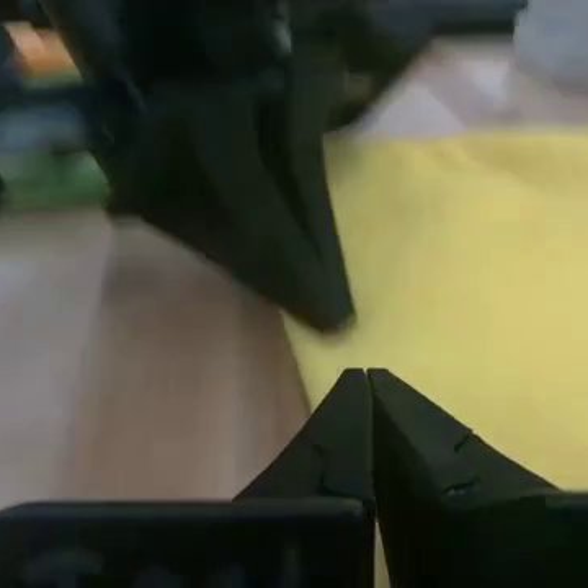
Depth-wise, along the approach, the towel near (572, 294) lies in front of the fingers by 71 mm.
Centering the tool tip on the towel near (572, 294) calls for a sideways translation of 76 mm right.
